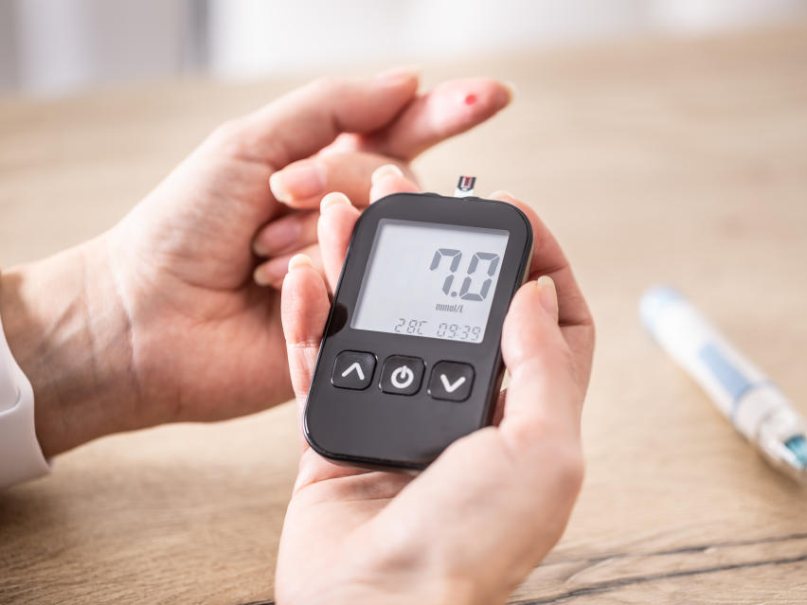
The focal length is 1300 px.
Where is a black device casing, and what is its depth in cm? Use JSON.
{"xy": [419, 413], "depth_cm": 36.5}
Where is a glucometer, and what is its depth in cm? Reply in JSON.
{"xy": [417, 328], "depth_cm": 38.5}
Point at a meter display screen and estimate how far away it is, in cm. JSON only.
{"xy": [430, 279], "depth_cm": 39.2}
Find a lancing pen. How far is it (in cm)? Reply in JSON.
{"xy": [734, 386], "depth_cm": 44.8}
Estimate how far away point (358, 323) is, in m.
0.388
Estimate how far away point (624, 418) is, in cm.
45.7
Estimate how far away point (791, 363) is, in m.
0.481
